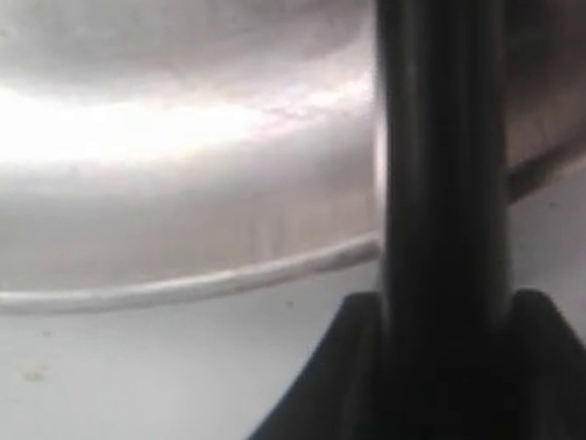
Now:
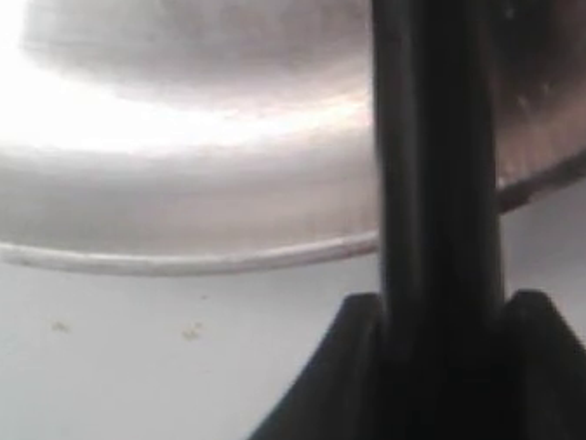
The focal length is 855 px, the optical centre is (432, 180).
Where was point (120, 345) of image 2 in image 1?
out of view
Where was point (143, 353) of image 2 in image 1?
out of view
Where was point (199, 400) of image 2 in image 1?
out of view
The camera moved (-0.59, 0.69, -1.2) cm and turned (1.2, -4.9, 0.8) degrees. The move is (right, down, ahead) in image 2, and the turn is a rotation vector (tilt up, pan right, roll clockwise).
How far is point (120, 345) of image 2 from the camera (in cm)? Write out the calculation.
Match in image 1: out of view, so can't triangulate
Depth by eye ≈ 16.2 cm
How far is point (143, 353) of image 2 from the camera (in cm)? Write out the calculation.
Match in image 1: out of view, so can't triangulate
Depth by eye ≈ 16.2 cm
